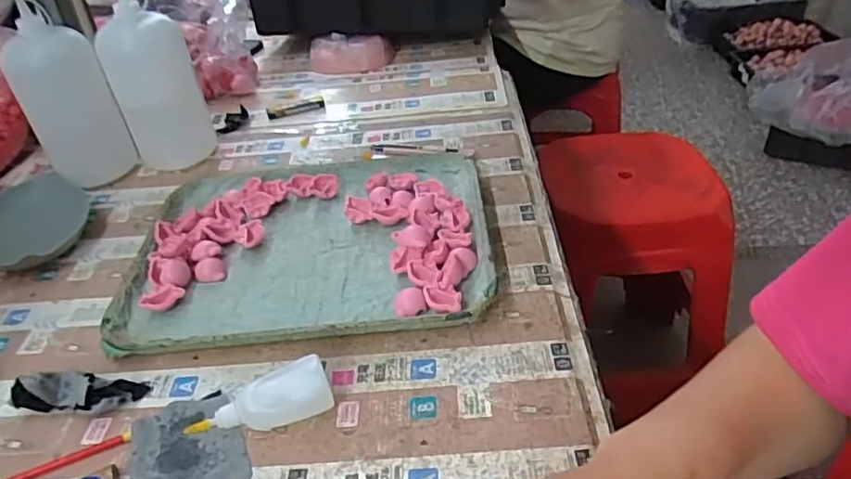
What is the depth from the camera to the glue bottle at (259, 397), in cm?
44.6
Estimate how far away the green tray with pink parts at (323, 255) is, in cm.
60.7
